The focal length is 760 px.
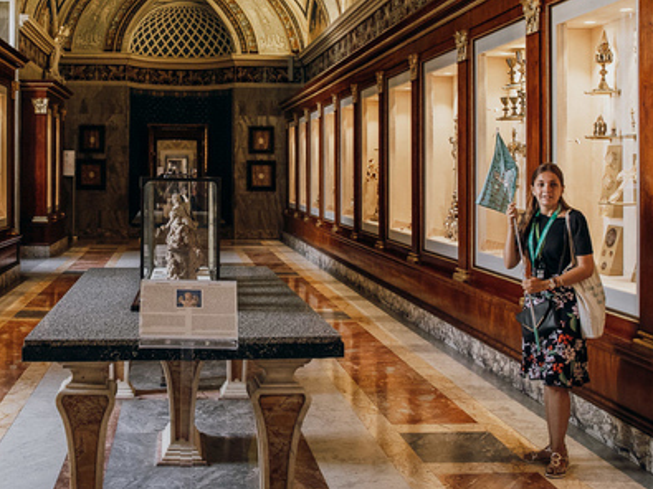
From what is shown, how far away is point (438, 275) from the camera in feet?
28.7

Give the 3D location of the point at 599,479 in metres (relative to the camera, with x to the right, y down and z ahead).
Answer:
(1.51, 1.31, 4.72)

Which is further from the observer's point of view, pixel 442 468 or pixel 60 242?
pixel 60 242

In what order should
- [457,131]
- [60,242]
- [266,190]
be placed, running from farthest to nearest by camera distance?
[266,190] > [60,242] > [457,131]

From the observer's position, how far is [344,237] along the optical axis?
44.5 ft

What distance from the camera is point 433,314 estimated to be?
880 centimetres

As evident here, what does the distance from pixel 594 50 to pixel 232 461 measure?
4.06m

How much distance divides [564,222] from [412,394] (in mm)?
2301

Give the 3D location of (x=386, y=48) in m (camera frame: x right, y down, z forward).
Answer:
(0.80, -2.69, 10.51)

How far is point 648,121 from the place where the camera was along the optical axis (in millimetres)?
4892

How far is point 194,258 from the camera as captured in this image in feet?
13.3

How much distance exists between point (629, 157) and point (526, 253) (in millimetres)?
1462

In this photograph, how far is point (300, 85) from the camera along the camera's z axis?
20635mm

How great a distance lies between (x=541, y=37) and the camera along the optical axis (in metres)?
6.31

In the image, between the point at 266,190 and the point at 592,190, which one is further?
the point at 266,190

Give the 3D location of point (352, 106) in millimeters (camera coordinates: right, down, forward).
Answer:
(433, -2354, 13046)

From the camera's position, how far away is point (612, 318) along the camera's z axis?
17.5ft

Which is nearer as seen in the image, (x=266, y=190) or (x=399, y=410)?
(x=399, y=410)

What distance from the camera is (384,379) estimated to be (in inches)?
269

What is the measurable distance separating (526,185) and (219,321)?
13.5 feet

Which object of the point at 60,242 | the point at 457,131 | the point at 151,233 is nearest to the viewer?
the point at 151,233

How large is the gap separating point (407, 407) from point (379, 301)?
5.06 meters

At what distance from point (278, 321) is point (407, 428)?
81.5 inches
